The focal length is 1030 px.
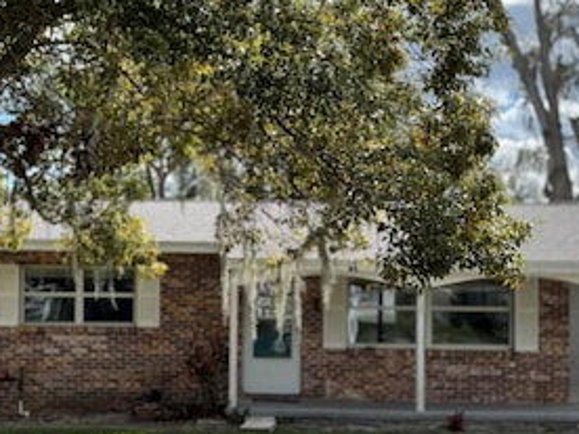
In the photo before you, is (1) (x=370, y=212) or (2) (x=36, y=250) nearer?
(1) (x=370, y=212)

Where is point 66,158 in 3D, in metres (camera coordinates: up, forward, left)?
(0.56, 9.76, 2.14)

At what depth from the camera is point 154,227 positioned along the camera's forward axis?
16.2 meters

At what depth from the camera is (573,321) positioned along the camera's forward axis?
18.9m

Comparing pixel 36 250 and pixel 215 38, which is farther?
pixel 36 250

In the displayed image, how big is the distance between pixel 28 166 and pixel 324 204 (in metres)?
3.16

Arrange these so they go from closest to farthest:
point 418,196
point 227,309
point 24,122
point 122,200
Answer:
point 418,196 → point 24,122 → point 122,200 → point 227,309

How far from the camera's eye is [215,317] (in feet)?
51.3

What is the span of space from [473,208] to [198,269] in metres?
9.16

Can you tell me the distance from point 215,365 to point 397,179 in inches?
336

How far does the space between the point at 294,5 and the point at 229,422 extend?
7988 millimetres

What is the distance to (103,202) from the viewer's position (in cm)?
1151

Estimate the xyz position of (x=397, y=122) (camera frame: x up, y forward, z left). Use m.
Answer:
(0.68, 7.58, -0.78)

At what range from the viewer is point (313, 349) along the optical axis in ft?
52.4

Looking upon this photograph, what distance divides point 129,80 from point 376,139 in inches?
95.6

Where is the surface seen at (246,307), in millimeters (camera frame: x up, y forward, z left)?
(-1399, 15790, 669)

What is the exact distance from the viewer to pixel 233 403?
14608 mm

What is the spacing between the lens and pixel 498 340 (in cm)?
1578

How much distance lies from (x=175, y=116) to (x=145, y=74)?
71 centimetres

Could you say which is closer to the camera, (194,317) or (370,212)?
(370,212)

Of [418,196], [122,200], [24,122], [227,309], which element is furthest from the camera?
[227,309]

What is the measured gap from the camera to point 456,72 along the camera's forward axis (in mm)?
7504

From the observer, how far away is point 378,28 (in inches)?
301
